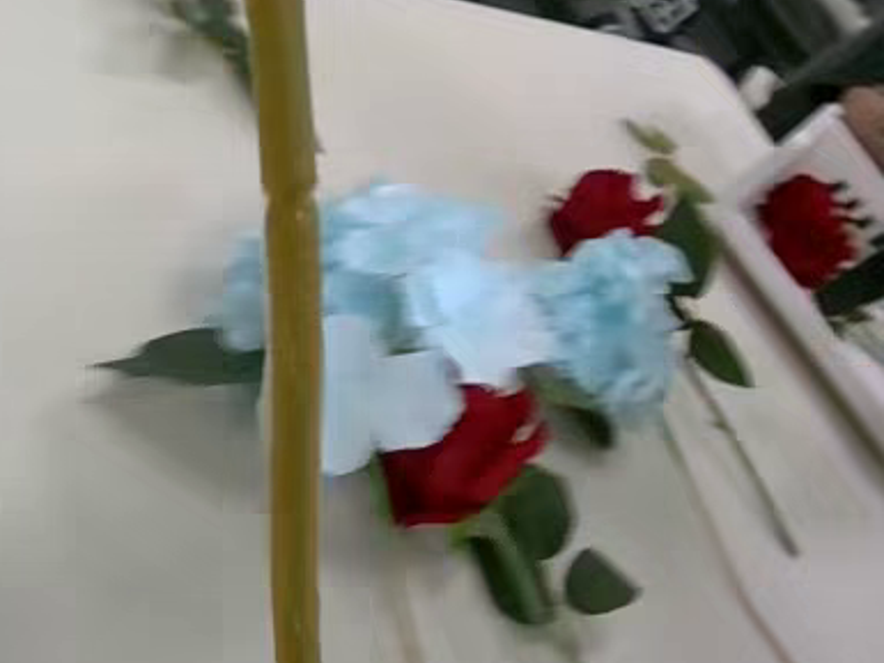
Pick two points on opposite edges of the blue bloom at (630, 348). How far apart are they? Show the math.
Real size: about 10.8 cm
Edge pixels: (598, 239), (649, 413)
Apparent size = sqrt((649 - 598)^2 + (413 - 239)^2) = 181 px
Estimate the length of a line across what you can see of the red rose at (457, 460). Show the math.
Real size: about 8.2 cm
Edge pixels: (394, 514), (531, 399)
Apparent size = sqrt((531 - 394)^2 + (514 - 399)^2) = 179 px
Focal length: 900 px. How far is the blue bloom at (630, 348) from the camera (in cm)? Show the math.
Distance = focal length * real size / apparent size = 900 * 10.8 / 181 = 53.7 cm
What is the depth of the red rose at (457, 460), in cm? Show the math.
Distance = focal length * real size / apparent size = 900 * 8.2 / 179 = 41.2 cm
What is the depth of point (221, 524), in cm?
35.9
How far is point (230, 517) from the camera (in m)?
0.363
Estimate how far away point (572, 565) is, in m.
0.435
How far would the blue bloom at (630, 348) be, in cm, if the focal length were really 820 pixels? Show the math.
Distance = focal length * real size / apparent size = 820 * 10.8 / 181 = 48.9 cm
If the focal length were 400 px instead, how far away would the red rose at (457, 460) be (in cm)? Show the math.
Distance = focal length * real size / apparent size = 400 * 8.2 / 179 = 18.3 cm
